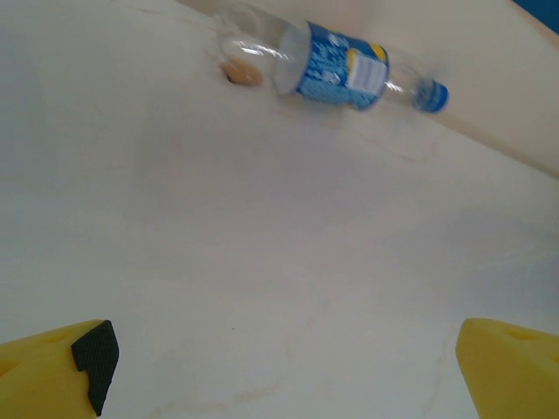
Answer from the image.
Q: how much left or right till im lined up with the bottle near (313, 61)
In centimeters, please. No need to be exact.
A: That's 2 centimeters to the right.
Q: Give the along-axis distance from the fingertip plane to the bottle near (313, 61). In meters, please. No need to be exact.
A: Looks like 0.20 meters.
